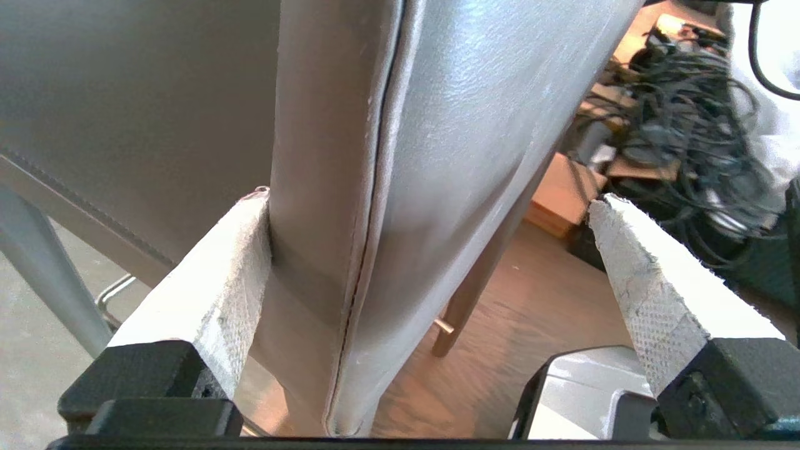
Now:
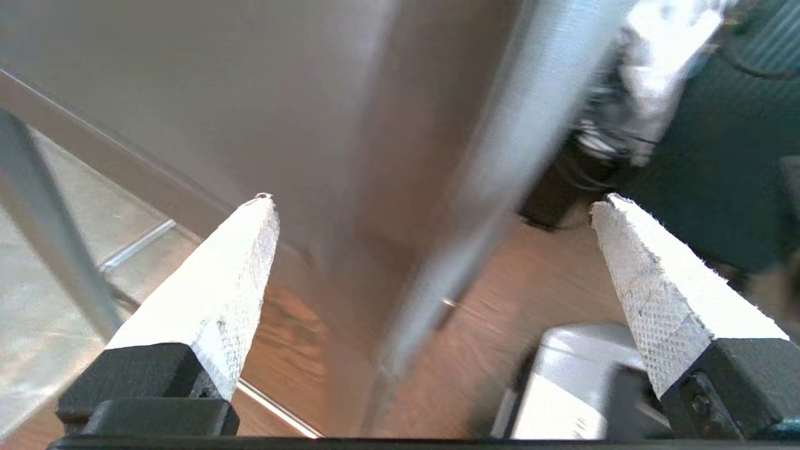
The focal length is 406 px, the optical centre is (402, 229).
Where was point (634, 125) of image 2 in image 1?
[771, 202]
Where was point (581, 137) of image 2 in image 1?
[713, 215]
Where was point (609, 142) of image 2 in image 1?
[742, 219]
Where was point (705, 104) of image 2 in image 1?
out of view
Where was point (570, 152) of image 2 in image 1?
[696, 229]
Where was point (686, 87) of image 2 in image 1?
out of view
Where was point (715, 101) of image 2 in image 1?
out of view
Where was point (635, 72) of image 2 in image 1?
[766, 141]
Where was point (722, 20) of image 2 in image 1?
out of view
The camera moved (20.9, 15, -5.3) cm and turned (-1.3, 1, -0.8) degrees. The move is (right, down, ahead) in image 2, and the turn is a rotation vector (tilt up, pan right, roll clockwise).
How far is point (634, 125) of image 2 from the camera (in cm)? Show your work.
Same point in image 1: (771, 202)
Lens distortion: small
Corrected for the turn = (771, 202) rotated by (1.3, -1, 0.8) degrees = (759, 198)
Parallax in x = 759 - 634 = 125 px
Pixels from centre = 759 - 402 = 357 px
Depth = (focal length · move right - pixels from centre · move ahead) / parallax = (406 · 20.9 - 357 · (-5.3)) / 125 = (8485.4 - (-1892.1)) / 125 = 10377.5 / 125 = 83.0 cm
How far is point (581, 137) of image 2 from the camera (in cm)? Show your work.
Same point in image 1: (713, 215)
Lens distortion: small
Corrected for the turn = (713, 215) rotated by (1.3, -1, 0.8) degrees = (702, 210)
Parallax in x = 702 - 581 = 121 px
Pixels from centre = 702 - 402 = 300 px
Depth = (focal length · move right - pixels from centre · move ahead) / parallax = (406 · 20.9 - 300 · (-5.3)) / 121 = (8485.4 - (-1590)) / 121 = 10075.4 / 121 = 83.3 cm
